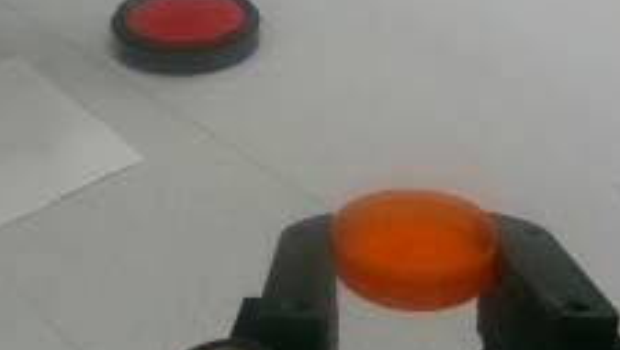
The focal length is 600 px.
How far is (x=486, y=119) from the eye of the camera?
0.256 m

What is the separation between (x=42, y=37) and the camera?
30.4cm

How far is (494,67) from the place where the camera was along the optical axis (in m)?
0.289

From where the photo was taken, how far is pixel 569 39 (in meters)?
0.312

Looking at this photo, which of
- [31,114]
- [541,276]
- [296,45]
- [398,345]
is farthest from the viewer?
[296,45]

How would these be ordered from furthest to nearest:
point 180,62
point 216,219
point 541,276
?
point 180,62 > point 216,219 > point 541,276

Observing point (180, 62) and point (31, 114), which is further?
point (180, 62)

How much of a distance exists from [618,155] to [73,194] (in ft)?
0.691

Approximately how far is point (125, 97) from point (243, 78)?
0.052m

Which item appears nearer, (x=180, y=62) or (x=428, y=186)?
(x=428, y=186)

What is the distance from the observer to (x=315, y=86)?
0.274 metres

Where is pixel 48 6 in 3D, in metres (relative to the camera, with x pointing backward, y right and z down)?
(-0.329, -0.134, -0.086)

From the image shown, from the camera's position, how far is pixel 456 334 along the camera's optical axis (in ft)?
0.562

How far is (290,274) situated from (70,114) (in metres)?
0.198

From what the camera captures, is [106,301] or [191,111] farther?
[191,111]

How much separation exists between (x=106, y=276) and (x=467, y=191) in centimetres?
12.8

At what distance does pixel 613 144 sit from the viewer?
24.3 cm

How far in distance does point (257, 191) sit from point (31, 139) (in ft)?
0.307

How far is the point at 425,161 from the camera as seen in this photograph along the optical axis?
0.233m

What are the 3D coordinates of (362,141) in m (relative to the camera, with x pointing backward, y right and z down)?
(-0.243, 0.022, -0.013)

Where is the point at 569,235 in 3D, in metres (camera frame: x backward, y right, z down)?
(-0.202, 0.091, 0.021)

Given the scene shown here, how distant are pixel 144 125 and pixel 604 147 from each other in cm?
18.9

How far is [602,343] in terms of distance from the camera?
0.225 feet
